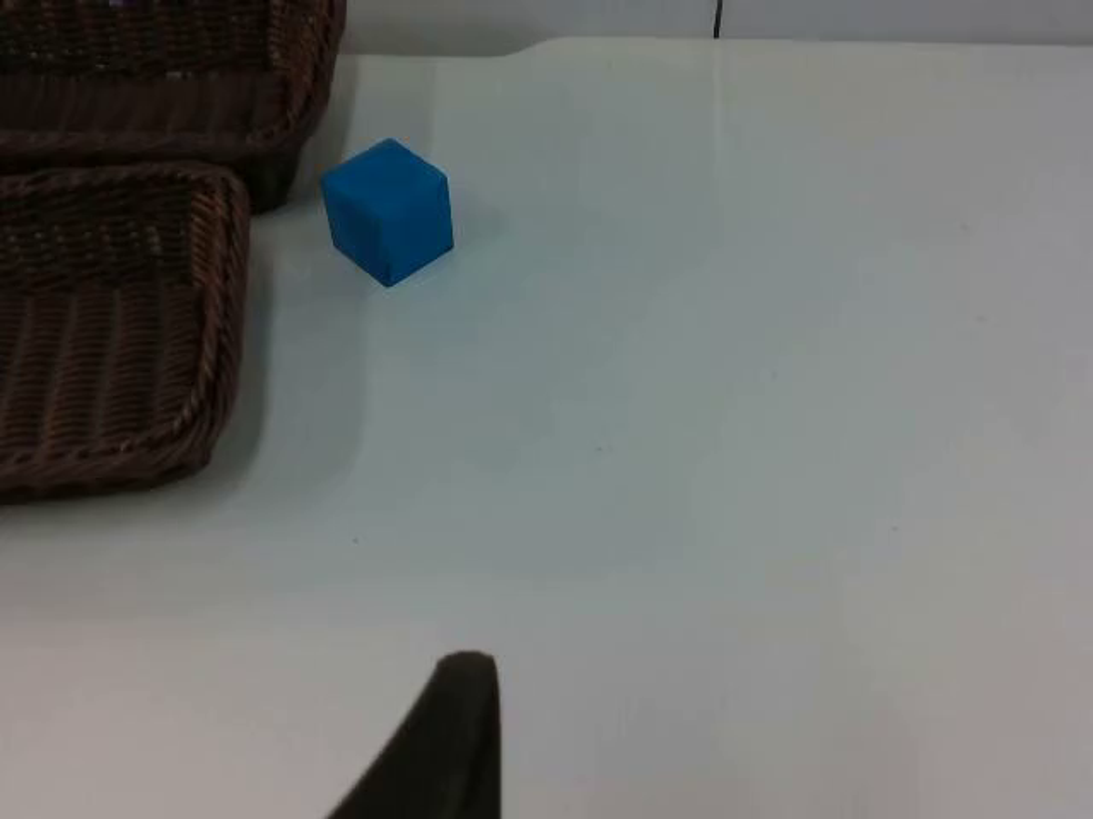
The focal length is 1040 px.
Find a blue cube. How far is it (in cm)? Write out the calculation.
Pixel: (390, 210)
Opposite edges: (357, 155), (422, 265)
Apparent span = √((422 - 357)² + (265 - 155)²) = 128 px
Actual span ≈ 6.7 cm
Distance from the camera = focal length × actual span / apparent span = 1040 × 6.7 / 128 = 54.4 cm
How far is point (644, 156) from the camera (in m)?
0.645
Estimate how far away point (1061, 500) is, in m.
0.473
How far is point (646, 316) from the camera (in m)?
0.554
